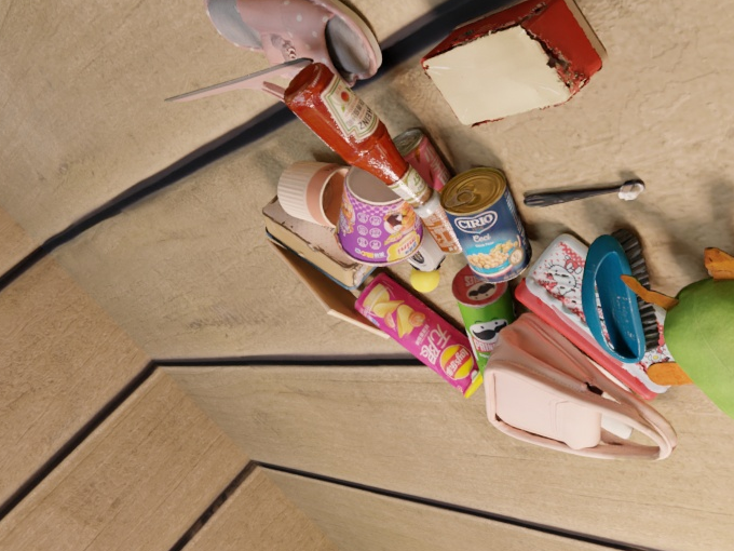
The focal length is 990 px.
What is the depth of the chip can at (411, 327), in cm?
142.2
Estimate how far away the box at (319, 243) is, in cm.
137.5
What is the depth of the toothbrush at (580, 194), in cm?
100.8
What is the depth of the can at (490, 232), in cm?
109.7
